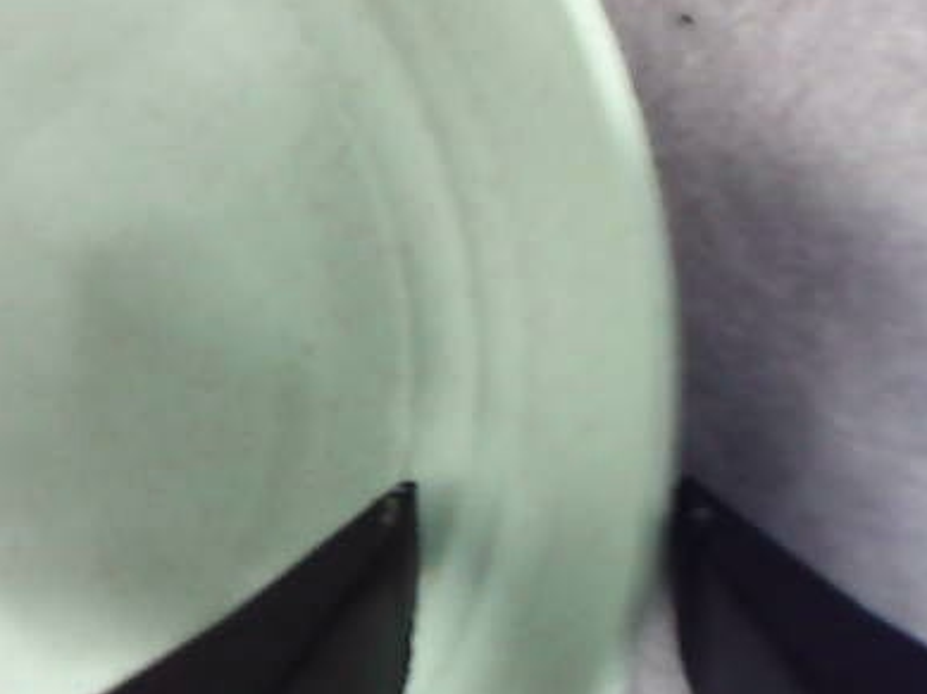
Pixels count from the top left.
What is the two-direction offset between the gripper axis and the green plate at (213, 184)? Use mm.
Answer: Left 41 mm; up 38 mm
